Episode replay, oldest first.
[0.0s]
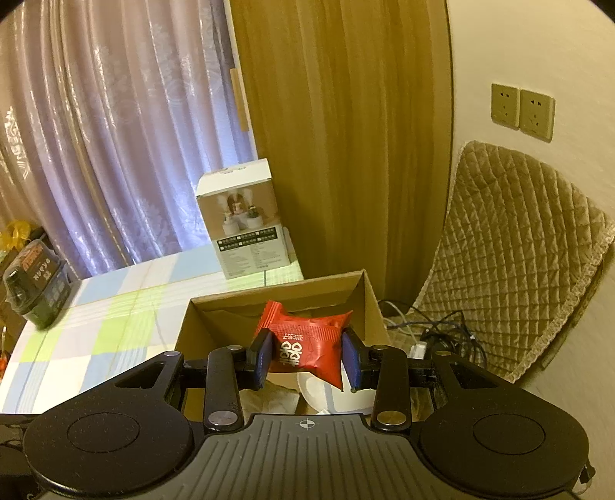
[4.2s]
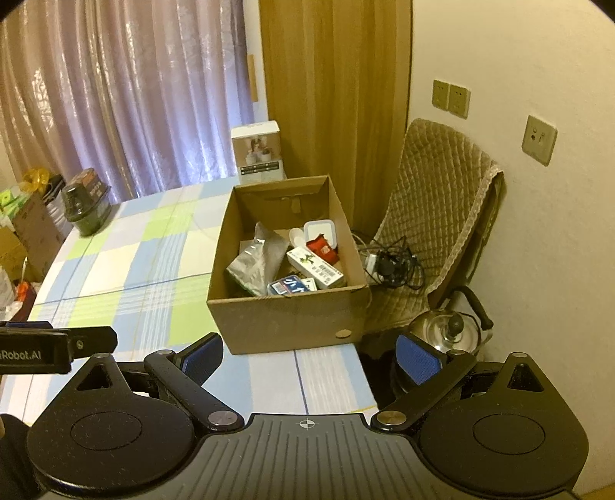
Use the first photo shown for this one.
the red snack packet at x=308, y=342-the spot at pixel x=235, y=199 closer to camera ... The red snack packet at x=308, y=342
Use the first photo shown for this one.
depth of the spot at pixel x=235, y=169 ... 511 millimetres
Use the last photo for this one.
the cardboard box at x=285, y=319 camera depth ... 395 millimetres
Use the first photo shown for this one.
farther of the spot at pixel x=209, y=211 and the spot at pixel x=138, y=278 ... The spot at pixel x=138, y=278
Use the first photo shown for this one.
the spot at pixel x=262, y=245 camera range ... 528 millimetres
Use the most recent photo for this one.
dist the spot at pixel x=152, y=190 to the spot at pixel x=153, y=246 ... 1242 millimetres
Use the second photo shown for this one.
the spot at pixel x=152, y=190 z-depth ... 1666 millimetres
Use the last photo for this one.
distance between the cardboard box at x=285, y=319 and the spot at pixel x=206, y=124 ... 1553 millimetres
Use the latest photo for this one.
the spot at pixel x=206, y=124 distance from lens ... 1507 millimetres
